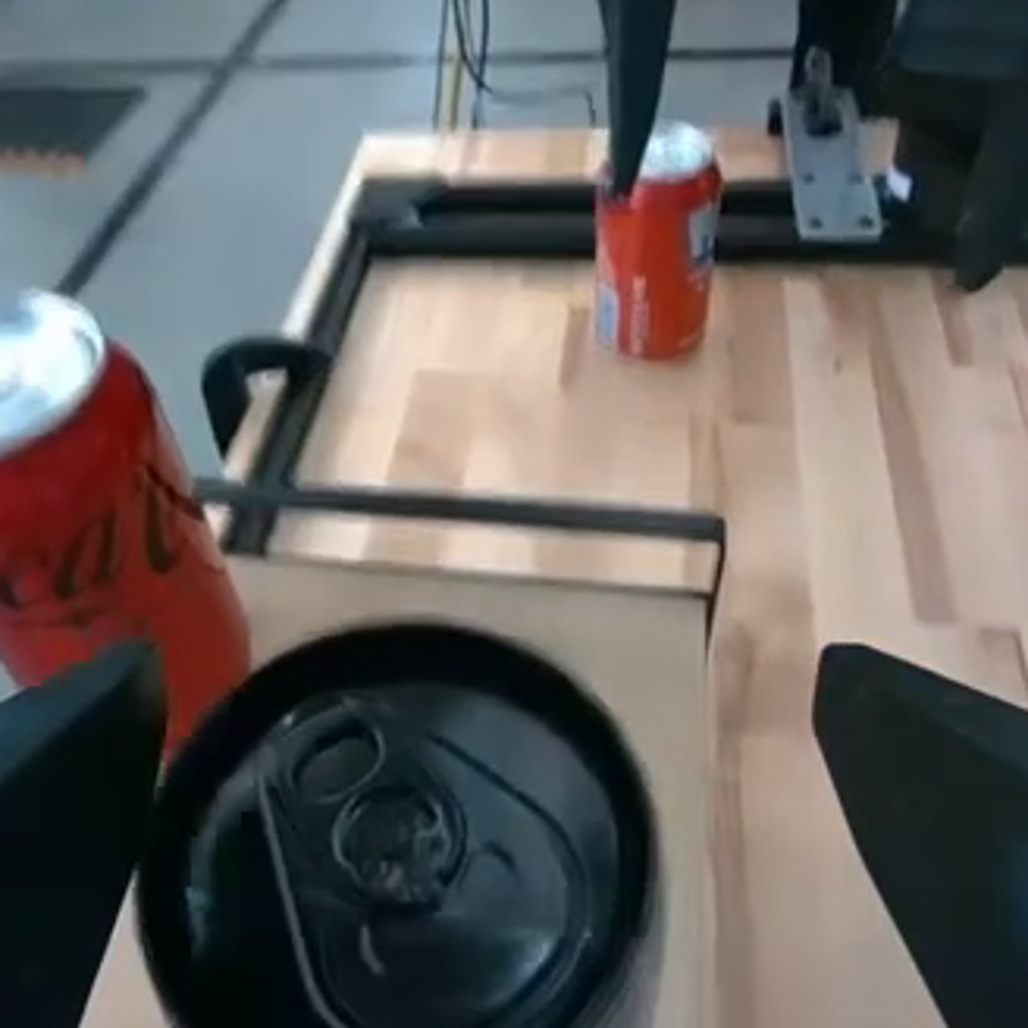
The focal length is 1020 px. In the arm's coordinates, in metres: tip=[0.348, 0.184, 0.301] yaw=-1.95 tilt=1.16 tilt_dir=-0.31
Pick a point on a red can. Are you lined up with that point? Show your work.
Red can: pixel (45, 515)
Going straight down, the gripper lands: below the image
Offset right in the image ≈ -0.094 m
Offset up in the image ≈ 0.088 m
Image right, in the arm's axes = (cos(yaw), sin(yaw)) = (cos(-1.95), sin(-1.95)) = (-0.370, -0.929)
Image up, in the arm's axes = (-sin(yaw), cos(yaw)) = (0.929, -0.370)
Move = offset right * image right + offset up * image up = -0.094 * (-0.370, -0.929) + 0.088 * (0.929, -0.370) = (0.117, 0.055) m
New position = tip + move = (0.348, 0.184) + (0.117, 0.055) = (0.465, 0.239) m
Distance to move = sqrt(0.117^2 + 0.055^2) = 0.129 m
Lined up (within 0.02 m)? 0.129 >= 0.02, so no
